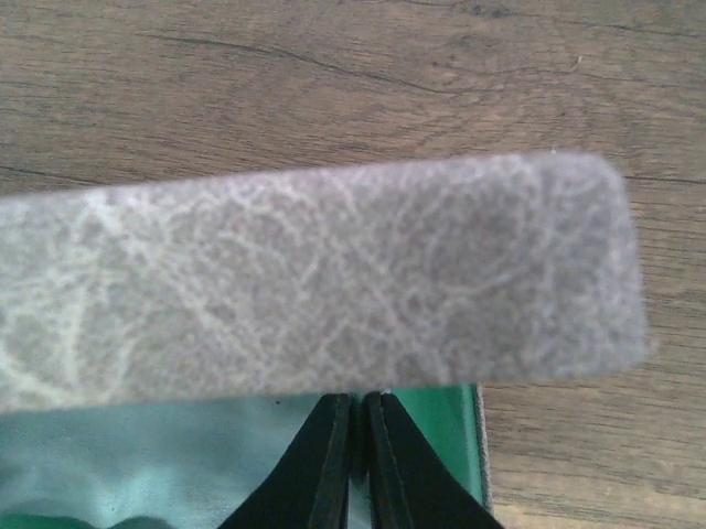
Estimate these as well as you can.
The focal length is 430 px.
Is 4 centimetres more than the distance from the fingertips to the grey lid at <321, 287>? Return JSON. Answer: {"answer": false}
